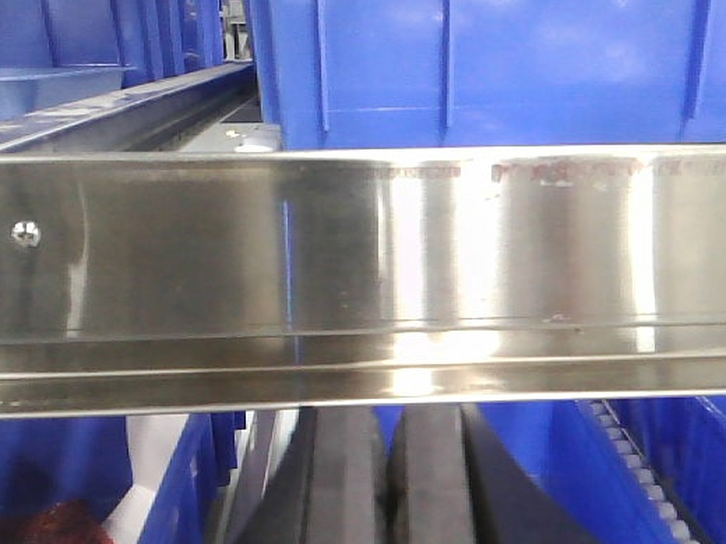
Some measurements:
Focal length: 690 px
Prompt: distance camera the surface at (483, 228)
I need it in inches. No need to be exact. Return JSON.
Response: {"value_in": 10}

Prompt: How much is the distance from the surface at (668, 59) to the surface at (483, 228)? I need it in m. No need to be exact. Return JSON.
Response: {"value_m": 0.17}

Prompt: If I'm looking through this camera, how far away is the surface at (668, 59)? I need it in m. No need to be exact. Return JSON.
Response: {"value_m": 0.35}

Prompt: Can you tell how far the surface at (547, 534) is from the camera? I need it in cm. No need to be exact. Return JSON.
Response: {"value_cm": 8}

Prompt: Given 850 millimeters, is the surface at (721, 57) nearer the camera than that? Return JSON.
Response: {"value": true}

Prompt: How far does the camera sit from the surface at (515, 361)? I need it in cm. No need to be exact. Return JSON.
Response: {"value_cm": 27}

